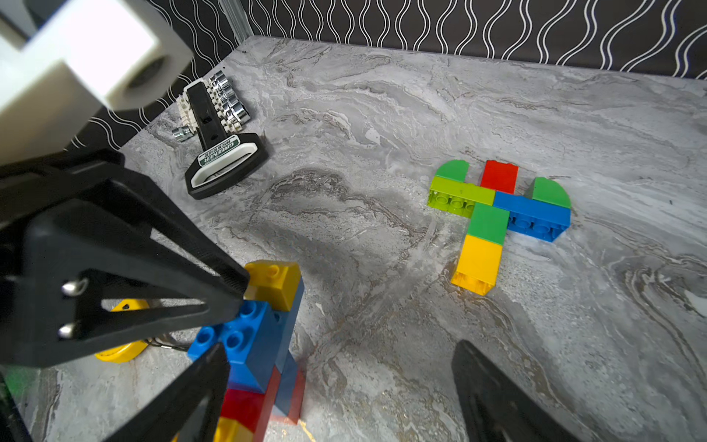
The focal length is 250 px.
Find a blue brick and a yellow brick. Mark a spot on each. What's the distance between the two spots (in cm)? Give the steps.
Blue brick: pixel (538, 220), depth ~ 24.4 cm
Yellow brick: pixel (479, 258), depth ~ 22.8 cm
Difference across the image ~ 7.5 cm
Depth difference = 24.4 - 22.8 = 1.6 cm
Distance = sqrt(difference across the image**2 + depth difference**2) = sqrt(7.5**2 + 1.6**2) = 7.7 cm
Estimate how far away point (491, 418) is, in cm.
7.8
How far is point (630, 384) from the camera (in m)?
0.192
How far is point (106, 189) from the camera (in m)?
0.118
